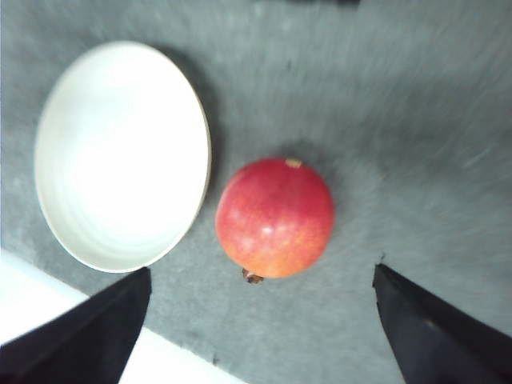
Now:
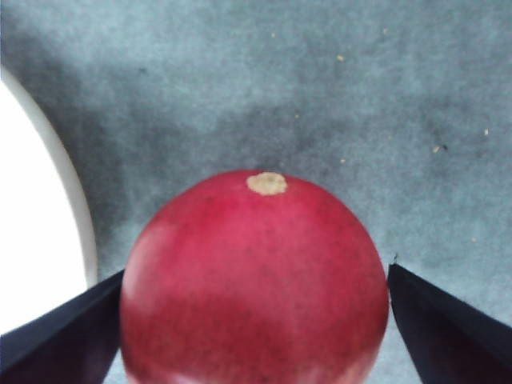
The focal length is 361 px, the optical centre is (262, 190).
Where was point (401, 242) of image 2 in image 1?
[356, 221]
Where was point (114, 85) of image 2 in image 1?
[240, 115]
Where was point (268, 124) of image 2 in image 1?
[306, 148]
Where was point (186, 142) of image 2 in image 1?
[265, 148]
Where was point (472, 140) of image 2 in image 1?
[399, 177]
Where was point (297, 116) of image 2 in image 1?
[320, 147]
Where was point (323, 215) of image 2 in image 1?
[311, 179]
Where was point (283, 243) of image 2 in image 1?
[291, 180]
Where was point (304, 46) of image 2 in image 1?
[331, 116]
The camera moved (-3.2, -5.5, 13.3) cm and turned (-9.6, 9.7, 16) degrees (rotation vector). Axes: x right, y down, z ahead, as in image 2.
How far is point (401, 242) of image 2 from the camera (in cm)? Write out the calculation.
In image 1: (356, 221)
Lens distortion: small
Without the rotation = (356, 221) rotated by (9.6, -9.7, -16) degrees = (290, 143)
Disparity in x = 290 − 401 = -111 px
Pixels from centre = 290 − 262 = 28 px
Depth = (focal length × move right − pixels from centre × move ahead) / disparity = (361 × (-3.2) − 28 × 13.3) / (-111) = (-1155.2 − 372.4) / (-111) = -1527.6 / (-111) = 13.8 cm
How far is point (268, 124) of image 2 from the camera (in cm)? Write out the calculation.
In image 1: (306, 148)
Lens distortion: small
Without the rotation = (306, 148) rotated by (9.6, -9.7, -16) degrees = (223, 83)
Disparity in x = 223 − 268 = -45 px
Pixels from centre = 223 − 262 = -39 px
Depth = (focal length × move right − pixels from centre × move ahead) / disparity = (361 × (-3.2) − (-39) × 13.3) / (-45) = (-1155.2 − (-518.7)) / (-45) = -636.5 / (-45) = 14.1 cm
